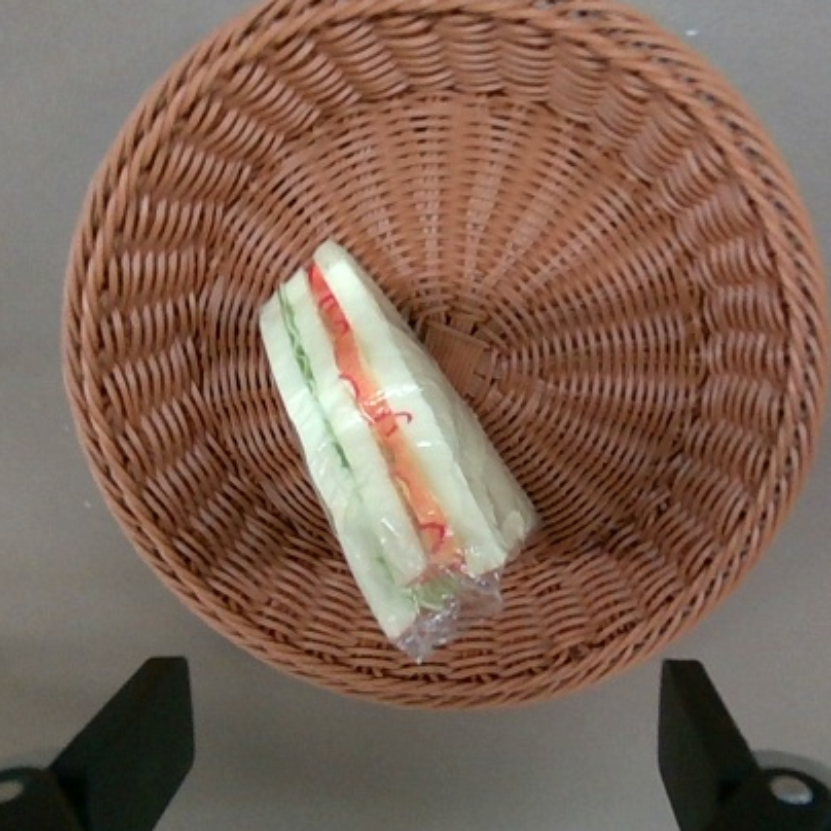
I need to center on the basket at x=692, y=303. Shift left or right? Right
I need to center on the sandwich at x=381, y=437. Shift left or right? Left
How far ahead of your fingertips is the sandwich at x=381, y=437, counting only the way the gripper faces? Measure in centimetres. 11.5 centimetres
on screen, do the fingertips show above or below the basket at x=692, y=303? Below
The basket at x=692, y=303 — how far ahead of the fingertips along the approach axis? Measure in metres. 0.187 metres
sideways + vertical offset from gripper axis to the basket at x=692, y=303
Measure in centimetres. Right by 9.8 centimetres, then up by 7.0 centimetres
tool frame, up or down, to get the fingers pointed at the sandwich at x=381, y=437 Up
